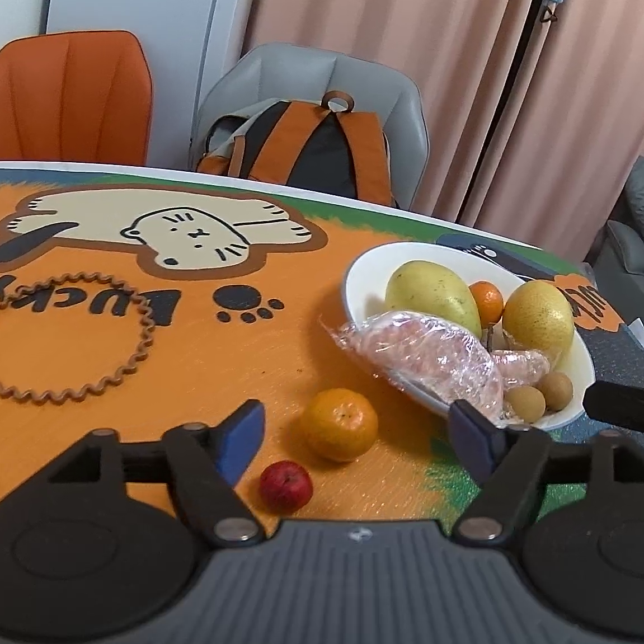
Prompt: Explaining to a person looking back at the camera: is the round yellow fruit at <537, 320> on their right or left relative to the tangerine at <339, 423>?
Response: Left.

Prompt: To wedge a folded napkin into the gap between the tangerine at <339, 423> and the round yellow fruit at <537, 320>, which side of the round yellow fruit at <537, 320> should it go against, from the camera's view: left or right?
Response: Left.

